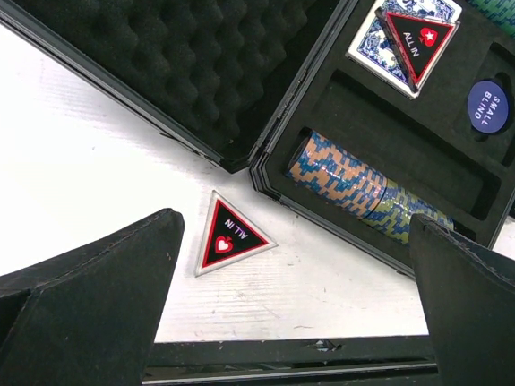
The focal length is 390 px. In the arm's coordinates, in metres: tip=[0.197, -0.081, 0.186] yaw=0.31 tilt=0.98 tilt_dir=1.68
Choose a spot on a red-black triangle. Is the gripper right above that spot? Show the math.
Red-black triangle: at (234, 238)
Going straight down, the gripper lands at: (240, 208)
Error right in the image ≈ -0.005 m
Error up in the image ≈ -0.025 m
Image right, in the arm's axes = (cos(yaw), sin(yaw)) = (cos(0.31), sin(0.31)) = (0.952, 0.305)
Image up, in the arm's axes = (-sin(yaw), cos(yaw)) = (-0.305, 0.952)
Move = error right × image right + error up × image up = -0.005 × (0.952, 0.305) + (-0.025) × (-0.305, 0.952) = (0.003, -0.025) m
New position = tip + move = (0.197, -0.081) + (0.003, -0.025) = (0.200, -0.106) m
Length of the move = √(0.003² + (-0.025)²) = 0.025 m
Lined up (within 0.02 m)? 0.025 ≥ 0.02, so no
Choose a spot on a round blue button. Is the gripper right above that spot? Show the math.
Round blue button: at (486, 98)
Going straight down, the gripper lands at: (240, 208)
Error right in the image ≈ 0.215 m
Error up in the image ≈ 0.101 m
Image right, in the arm's axes = (cos(yaw), sin(yaw)) = (cos(0.31), sin(0.31)) = (0.952, 0.305)
Image up, in the arm's axes = (-sin(yaw), cos(yaw)) = (-0.305, 0.952)
Move = error right × image right + error up × image up = 0.215 × (0.952, 0.305) + 0.101 × (-0.305, 0.952) = (0.174, 0.162) m
New position = tip + move = (0.197, -0.081) + (0.174, 0.162) = (0.371, 0.081) m
Length of the move = √(0.174² + 0.162²) = 0.238 m
Lined up (within 0.02 m)? 0.238 ≥ 0.02, so no
